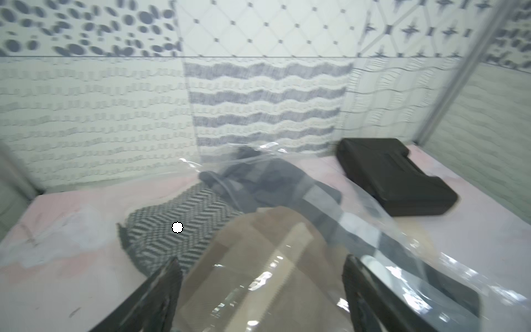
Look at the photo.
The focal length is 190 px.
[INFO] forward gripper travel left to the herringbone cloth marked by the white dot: 18.9 centimeters
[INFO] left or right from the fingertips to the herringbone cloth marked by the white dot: left
